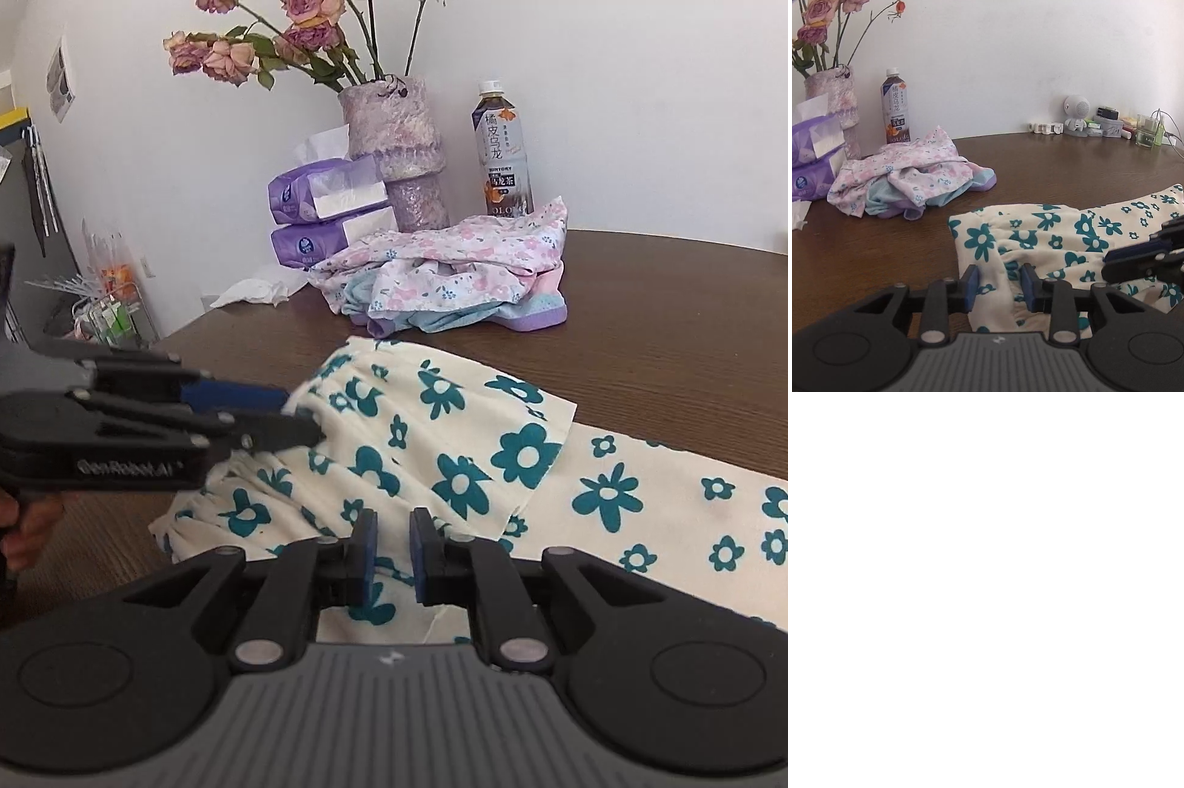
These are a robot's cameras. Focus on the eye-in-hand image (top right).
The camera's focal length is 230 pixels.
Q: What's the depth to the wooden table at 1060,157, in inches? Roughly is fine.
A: Close to 19 in.
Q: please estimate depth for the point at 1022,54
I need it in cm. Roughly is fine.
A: Roughly 56 cm from the viewpoint.
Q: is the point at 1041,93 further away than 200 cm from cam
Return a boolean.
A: false
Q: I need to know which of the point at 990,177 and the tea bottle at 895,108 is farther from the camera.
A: The tea bottle at 895,108, I'd say.
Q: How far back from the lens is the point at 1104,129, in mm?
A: Close to 690 mm.
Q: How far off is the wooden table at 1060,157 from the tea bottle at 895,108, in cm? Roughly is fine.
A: Around 39 cm, point to point.
